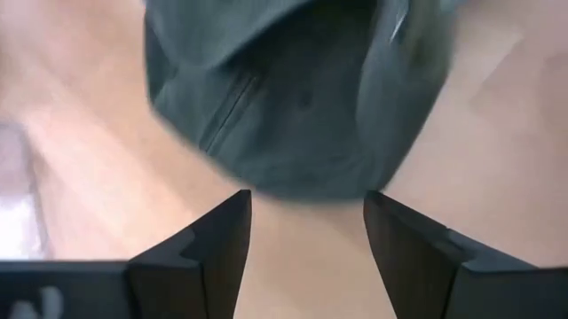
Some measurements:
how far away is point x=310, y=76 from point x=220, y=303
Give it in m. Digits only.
0.131

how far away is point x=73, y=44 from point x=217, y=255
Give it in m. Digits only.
0.243

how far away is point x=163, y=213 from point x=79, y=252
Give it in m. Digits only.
0.066

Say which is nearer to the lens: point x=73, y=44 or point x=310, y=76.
point x=310, y=76

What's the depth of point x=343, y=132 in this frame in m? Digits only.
0.160

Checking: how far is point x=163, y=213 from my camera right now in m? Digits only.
0.180

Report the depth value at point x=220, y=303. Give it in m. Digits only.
0.071

